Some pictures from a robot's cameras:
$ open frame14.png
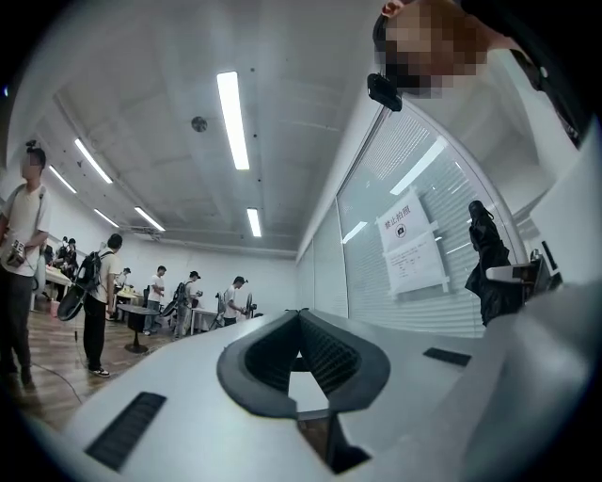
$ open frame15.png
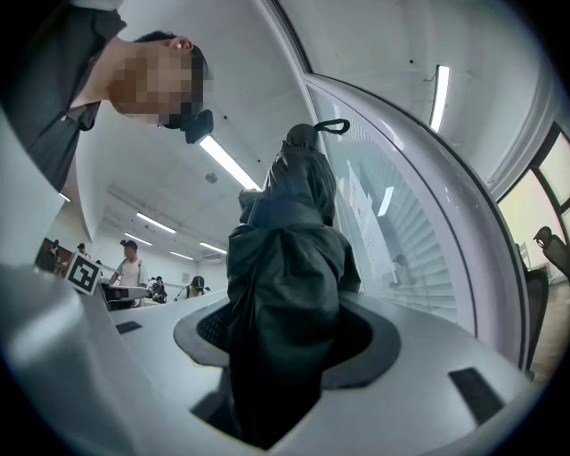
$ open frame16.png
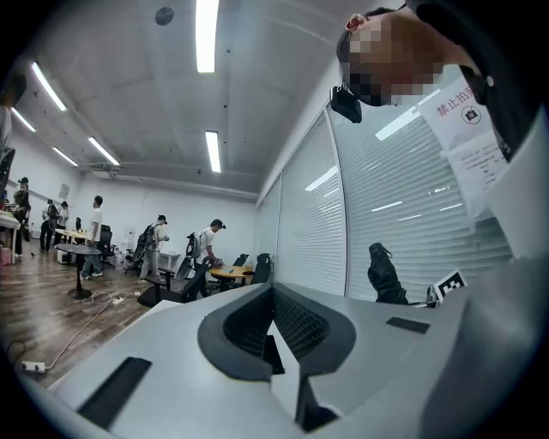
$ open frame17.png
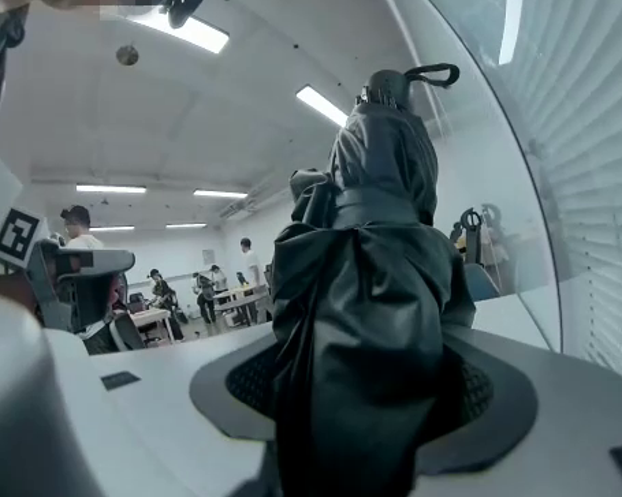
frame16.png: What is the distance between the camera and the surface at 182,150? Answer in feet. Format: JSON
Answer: {"estimate_ft": 9.7}
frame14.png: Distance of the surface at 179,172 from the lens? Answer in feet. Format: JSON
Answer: {"estimate_ft": 8.1}
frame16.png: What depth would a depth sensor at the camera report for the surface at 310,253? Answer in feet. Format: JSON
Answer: {"estimate_ft": 3.0}
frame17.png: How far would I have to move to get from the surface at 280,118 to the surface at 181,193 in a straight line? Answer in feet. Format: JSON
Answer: {"estimate_ft": 11.0}
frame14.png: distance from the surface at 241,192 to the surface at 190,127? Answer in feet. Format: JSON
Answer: {"estimate_ft": 5.9}
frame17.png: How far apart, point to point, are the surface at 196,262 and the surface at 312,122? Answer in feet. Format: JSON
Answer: {"estimate_ft": 18.7}
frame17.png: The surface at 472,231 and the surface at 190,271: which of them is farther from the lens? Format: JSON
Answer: {"estimate": "surface at 190,271"}
